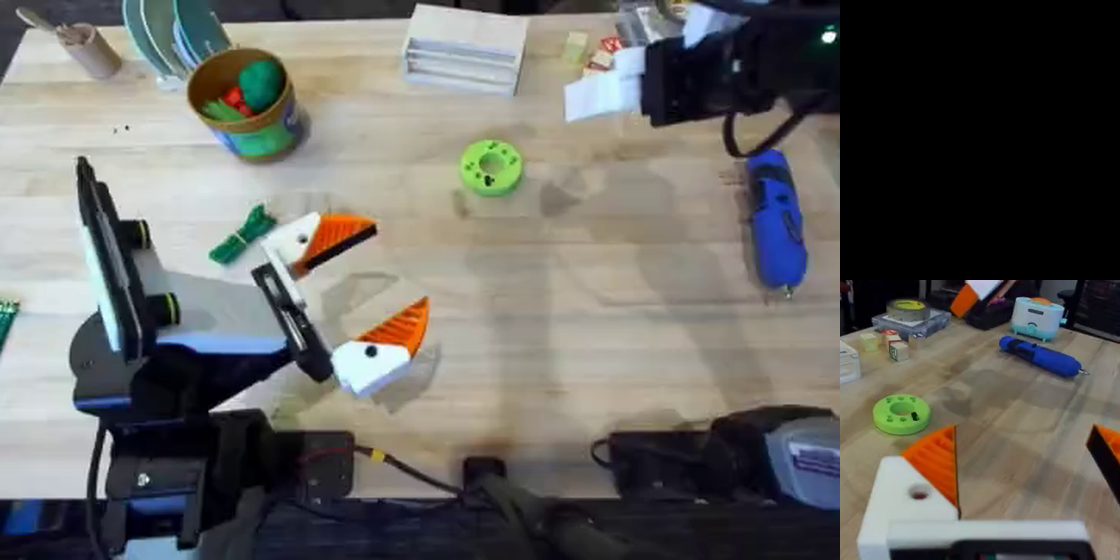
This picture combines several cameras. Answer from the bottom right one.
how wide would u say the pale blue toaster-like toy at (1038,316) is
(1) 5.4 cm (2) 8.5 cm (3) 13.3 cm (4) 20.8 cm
2
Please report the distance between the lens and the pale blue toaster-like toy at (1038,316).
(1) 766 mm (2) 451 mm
1
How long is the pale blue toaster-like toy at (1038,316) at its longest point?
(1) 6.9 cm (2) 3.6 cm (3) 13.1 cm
3
